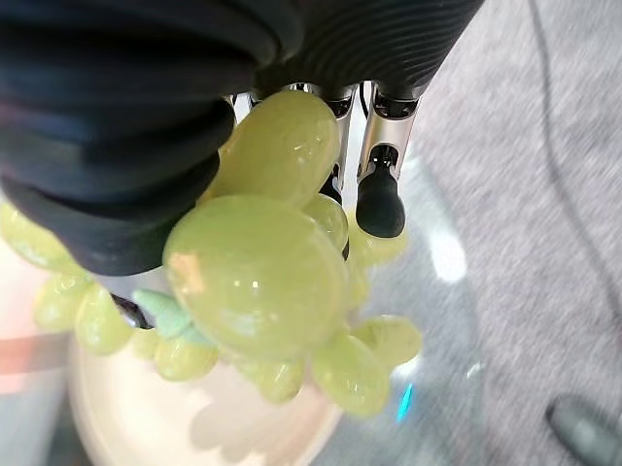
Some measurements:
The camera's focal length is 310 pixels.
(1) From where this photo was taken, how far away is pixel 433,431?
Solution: 494 mm.
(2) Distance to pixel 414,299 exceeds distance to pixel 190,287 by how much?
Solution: 495 mm.
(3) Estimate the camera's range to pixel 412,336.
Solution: 101 mm.
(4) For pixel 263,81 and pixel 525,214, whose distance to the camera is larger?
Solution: Pixel 525,214.
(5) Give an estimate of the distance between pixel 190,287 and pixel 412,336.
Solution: 74 mm.
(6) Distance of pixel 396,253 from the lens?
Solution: 132 mm.
